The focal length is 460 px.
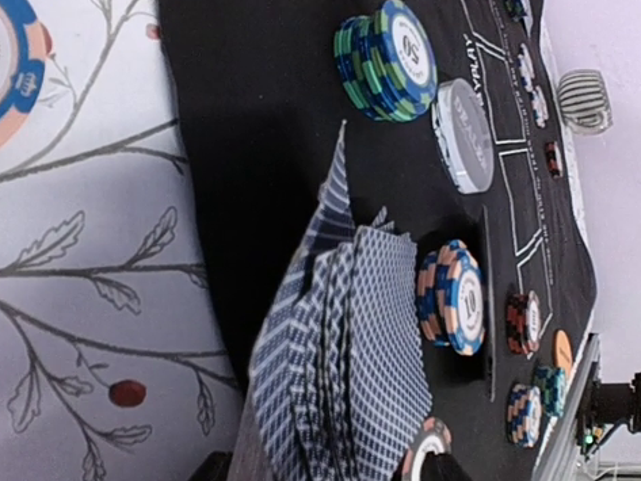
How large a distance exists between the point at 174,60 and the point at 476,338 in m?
0.149

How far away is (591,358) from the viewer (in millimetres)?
650

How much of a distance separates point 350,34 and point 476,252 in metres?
0.132

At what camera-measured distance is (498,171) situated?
0.912 feet

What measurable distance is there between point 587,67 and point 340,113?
79.0cm

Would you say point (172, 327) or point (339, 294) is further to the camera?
point (339, 294)

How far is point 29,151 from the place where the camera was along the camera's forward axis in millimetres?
71

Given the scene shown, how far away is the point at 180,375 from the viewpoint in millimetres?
91

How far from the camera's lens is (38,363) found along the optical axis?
2.69 inches

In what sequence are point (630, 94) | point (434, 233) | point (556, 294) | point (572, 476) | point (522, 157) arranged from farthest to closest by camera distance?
point (630, 94) > point (572, 476) > point (556, 294) > point (522, 157) > point (434, 233)

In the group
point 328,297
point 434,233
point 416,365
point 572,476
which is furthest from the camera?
point 572,476

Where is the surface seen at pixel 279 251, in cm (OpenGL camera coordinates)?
(-1.0, -0.3, -11.7)

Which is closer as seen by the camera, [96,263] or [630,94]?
[96,263]

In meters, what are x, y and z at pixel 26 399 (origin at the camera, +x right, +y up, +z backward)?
(-0.051, -0.027, -0.065)

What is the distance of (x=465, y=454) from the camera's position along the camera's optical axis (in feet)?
0.654

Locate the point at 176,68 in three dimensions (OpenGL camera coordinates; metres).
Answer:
(-0.033, 0.039, -0.096)

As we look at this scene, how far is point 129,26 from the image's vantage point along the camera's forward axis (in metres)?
0.088

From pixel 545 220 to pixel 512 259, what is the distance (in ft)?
0.431

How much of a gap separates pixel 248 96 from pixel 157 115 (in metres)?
0.028

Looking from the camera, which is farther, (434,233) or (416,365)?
(434,233)

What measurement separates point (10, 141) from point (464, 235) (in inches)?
7.66

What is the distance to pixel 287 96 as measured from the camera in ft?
0.414

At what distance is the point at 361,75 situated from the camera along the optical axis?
0.143 meters
